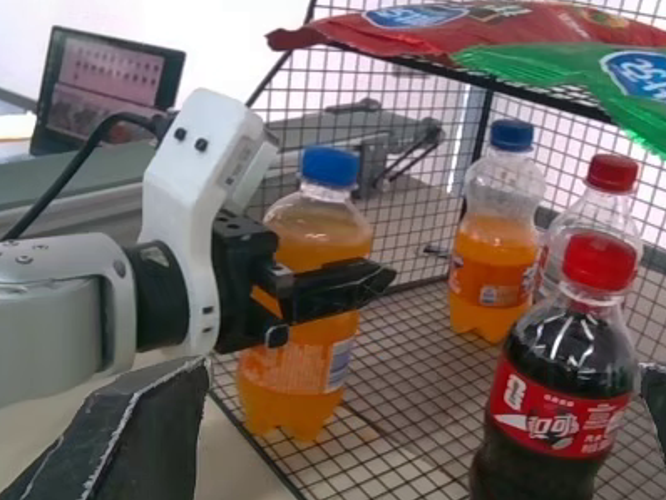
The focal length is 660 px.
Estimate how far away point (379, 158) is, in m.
0.722
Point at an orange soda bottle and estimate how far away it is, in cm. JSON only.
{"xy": [496, 248], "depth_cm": 45.0}
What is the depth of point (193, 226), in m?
0.262
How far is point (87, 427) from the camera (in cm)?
7.1
